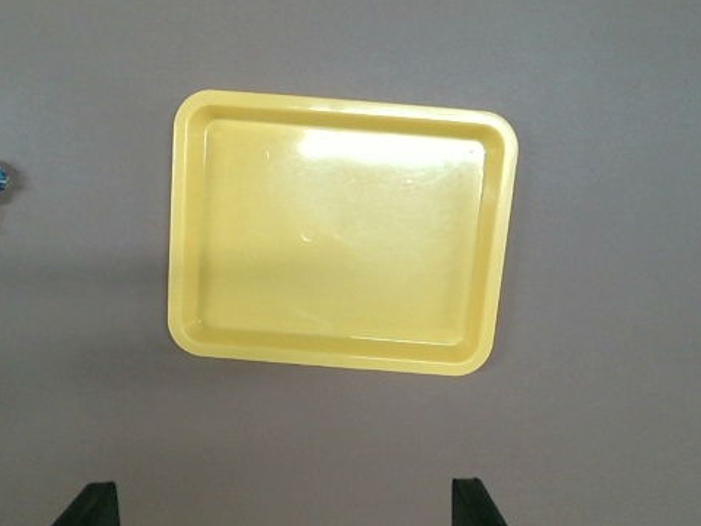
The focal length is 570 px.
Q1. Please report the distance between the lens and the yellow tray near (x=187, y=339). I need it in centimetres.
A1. It's about 57.1 centimetres away.

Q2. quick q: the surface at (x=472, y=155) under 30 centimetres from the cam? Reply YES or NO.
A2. NO

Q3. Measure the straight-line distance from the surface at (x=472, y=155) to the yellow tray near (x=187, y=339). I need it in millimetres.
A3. I get 346 millimetres.

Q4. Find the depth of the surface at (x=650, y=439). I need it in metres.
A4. It's roughly 0.627 metres from the lens.

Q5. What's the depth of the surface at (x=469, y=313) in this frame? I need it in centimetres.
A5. 59.8 centimetres or so.

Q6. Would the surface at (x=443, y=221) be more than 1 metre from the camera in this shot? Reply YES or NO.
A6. NO

